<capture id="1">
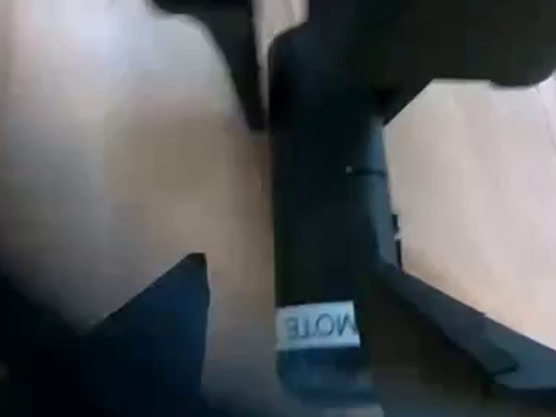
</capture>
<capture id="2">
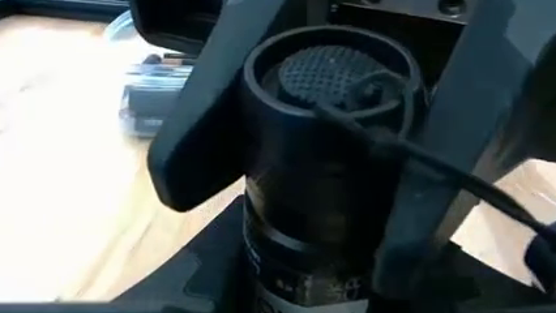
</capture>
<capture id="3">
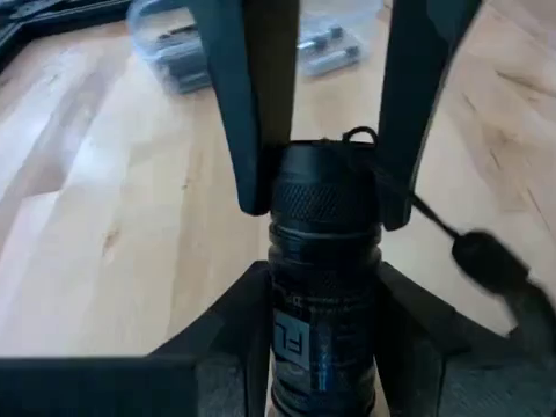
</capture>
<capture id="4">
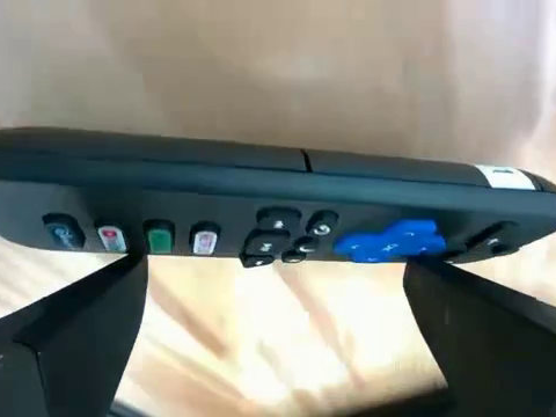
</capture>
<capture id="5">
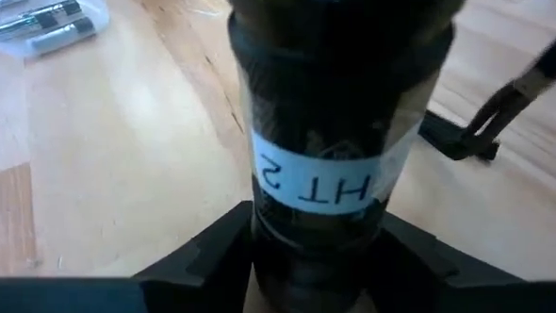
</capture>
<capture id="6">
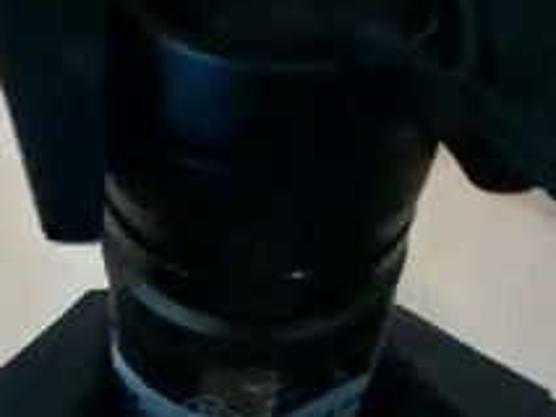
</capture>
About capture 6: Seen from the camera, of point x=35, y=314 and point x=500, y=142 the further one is point x=35, y=314.
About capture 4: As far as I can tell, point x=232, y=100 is 87 mm from the camera.
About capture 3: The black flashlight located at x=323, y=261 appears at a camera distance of 82 mm.
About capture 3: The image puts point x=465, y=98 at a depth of 257 mm.
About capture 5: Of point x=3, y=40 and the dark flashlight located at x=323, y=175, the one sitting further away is point x=3, y=40.
